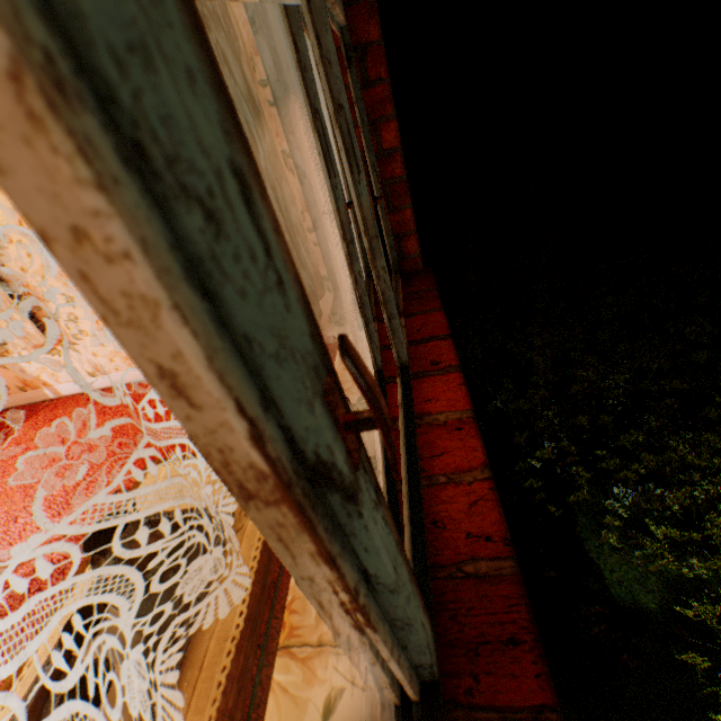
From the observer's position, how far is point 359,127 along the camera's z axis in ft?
5.31

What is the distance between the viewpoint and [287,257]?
26cm

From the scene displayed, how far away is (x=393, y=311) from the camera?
1.18 meters

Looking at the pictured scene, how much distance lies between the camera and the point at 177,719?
0.73 m

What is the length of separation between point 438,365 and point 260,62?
1.59m

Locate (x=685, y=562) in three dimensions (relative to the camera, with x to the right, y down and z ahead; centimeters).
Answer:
(407, 253, 452)

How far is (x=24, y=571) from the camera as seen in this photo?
187 centimetres

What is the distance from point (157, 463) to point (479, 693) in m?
1.27

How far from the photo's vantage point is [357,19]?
148 centimetres

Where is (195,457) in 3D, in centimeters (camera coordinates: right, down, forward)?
(-62, 37, 136)

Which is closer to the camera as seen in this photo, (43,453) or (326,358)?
(326,358)

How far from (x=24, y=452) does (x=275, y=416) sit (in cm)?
374

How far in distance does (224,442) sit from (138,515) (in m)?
1.04

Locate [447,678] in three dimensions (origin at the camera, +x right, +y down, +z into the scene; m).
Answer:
(0.15, 0.55, 0.62)

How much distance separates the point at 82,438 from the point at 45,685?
2.41m

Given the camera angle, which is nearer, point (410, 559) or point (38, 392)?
point (410, 559)

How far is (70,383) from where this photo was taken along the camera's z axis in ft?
11.1

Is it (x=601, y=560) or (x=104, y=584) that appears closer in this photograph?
(x=104, y=584)

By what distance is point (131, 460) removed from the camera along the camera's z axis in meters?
2.38

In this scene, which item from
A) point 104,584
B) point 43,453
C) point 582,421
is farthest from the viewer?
point 582,421

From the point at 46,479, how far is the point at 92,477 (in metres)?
0.45

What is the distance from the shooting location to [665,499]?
5.05 m

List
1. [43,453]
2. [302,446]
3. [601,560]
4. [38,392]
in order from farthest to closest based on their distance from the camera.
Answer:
[601,560], [38,392], [43,453], [302,446]
